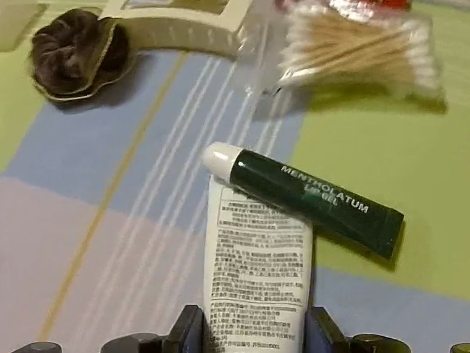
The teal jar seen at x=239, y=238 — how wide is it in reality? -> This image doesn't seem to have a teal jar in it.
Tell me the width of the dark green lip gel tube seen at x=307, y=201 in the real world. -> 0.6 in
